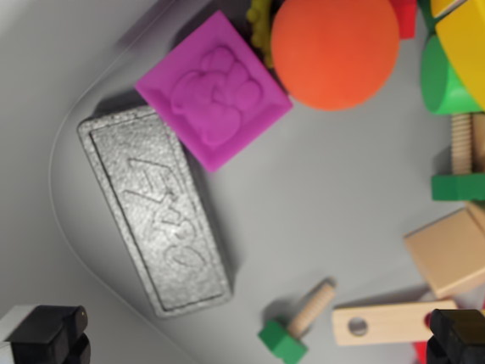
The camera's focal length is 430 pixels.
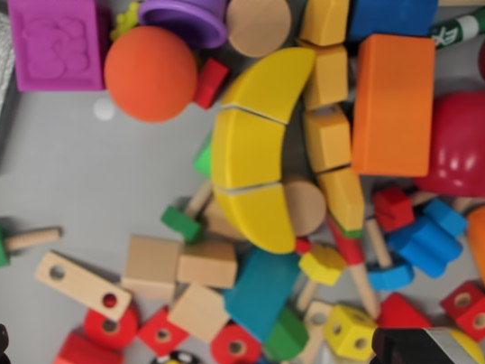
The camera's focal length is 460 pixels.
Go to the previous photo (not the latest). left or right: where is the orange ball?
right
